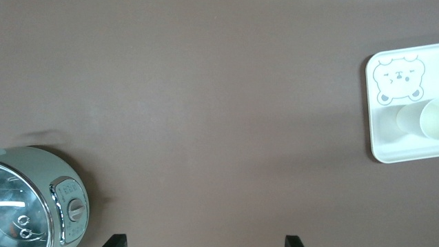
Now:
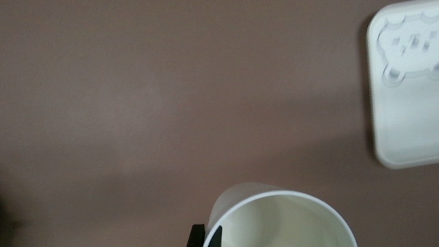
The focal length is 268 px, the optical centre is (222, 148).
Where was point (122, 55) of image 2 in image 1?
[194, 79]
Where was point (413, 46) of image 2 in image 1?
[397, 80]
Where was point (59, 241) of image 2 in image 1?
[137, 213]
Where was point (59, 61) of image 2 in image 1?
[149, 82]
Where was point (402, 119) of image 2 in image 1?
[390, 129]
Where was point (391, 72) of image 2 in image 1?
[382, 97]
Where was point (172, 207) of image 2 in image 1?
[223, 189]
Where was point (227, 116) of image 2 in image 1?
[266, 124]
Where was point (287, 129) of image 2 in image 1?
[308, 135]
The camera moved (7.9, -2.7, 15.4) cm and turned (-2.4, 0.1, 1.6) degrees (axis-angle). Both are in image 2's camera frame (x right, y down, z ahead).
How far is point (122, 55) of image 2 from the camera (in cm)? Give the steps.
Same point in image 1: (194, 79)
Lens distortion: small
Corrected for the turn = (194, 79) rotated by (2.4, -0.1, -1.6) degrees = (191, 68)
Parallax in x = 191 - 122 = 69 px
Pixels from centre = 191 - 222 = -31 px
Depth = (focal length * move right - pixels from centre * move ahead) / parallax = (268 * 7.9 - (-31) * 15.4) / 69 = (2117.2 - (-477.4)) / 69 = 2594.6 / 69 = 37.6 cm
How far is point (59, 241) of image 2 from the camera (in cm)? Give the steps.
Same point in image 1: (137, 213)
Lens distortion: small
Corrected for the turn = (137, 213) rotated by (2.4, -0.1, -1.6) degrees = (139, 204)
Parallax in x = 139 - 59 = 80 px
Pixels from centre = 139 - 222 = -83 px
Depth = (focal length * move right - pixels from centre * move ahead) / parallax = (268 * 7.9 - (-83) * 15.4) / 80 = (2117.2 - (-1278.2)) / 80 = 3395.4 / 80 = 42.4 cm
